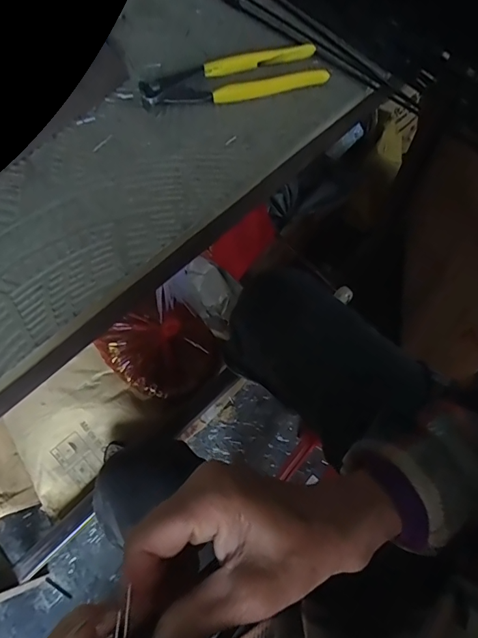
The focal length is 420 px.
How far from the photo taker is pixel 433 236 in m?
0.805

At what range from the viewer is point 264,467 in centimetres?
102.0

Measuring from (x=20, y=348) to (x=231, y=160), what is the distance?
0.714 ft

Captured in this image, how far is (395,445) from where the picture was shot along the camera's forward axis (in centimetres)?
24.4

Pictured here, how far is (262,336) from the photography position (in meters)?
0.474

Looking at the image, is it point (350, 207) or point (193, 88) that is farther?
point (350, 207)

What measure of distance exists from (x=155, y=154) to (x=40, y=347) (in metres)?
0.184

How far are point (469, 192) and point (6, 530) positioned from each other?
1153 mm

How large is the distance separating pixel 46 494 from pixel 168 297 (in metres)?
0.495

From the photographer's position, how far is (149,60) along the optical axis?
0.403 m

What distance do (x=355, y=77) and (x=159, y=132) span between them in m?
0.189

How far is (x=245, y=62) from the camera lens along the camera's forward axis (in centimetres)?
39.0

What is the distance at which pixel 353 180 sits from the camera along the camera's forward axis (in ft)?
3.385

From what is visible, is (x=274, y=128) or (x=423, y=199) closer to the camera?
(x=274, y=128)

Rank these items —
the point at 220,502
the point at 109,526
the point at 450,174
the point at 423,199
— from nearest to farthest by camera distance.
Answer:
1. the point at 220,502
2. the point at 109,526
3. the point at 450,174
4. the point at 423,199

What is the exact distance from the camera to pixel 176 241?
320 mm

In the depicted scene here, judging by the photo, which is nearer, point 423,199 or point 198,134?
point 198,134

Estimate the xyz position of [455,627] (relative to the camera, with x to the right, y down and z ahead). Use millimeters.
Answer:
(112, 160, 218)

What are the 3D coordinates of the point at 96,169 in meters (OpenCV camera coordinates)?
(-0.119, -0.124, 0.349)

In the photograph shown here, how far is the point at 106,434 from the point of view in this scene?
92.5 cm

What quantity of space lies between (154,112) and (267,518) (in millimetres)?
344

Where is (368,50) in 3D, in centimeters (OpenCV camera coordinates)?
(13.5, -27.7, 43.5)

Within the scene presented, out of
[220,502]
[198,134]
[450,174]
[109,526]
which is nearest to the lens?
[220,502]
